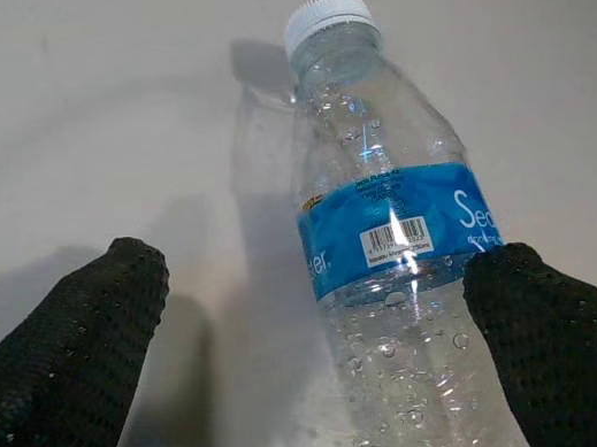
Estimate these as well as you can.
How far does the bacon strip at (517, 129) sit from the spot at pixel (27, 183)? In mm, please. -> not in this picture
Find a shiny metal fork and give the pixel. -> no shiny metal fork in this image
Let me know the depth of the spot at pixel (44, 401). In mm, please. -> 56
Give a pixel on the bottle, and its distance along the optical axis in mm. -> (382, 216), 114 mm
